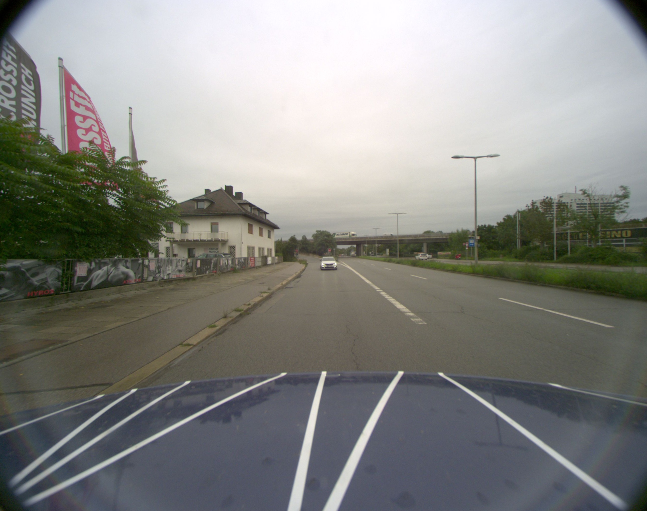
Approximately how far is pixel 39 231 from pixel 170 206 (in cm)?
382

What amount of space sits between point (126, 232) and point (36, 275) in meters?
2.64

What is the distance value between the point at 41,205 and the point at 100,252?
7.29 ft

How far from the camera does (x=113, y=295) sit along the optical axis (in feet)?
25.4

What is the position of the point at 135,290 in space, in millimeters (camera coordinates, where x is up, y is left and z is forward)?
(-1202, 7140, 8570)

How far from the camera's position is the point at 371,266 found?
25.7 metres

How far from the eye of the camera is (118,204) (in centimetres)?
785

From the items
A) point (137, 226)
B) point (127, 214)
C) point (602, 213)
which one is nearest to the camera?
point (127, 214)

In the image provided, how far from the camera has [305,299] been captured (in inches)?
356

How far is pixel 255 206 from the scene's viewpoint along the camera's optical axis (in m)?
33.1

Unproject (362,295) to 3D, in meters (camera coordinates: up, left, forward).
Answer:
(-1.42, -1.43, 8.59)

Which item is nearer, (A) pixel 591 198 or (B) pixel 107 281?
(B) pixel 107 281

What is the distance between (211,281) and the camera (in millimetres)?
13220

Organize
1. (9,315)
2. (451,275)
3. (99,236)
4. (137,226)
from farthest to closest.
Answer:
(451,275), (137,226), (99,236), (9,315)

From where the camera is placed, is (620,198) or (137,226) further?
(620,198)

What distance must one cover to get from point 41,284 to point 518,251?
46.2 meters

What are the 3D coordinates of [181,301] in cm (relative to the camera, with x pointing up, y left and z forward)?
(-149, 494, 783)

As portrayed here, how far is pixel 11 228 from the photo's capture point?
5089mm

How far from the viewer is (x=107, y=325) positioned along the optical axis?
204 inches

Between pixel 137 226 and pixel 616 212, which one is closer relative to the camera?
pixel 137 226

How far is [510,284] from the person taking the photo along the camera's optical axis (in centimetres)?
998

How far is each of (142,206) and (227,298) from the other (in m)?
4.49

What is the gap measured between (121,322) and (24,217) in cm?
336
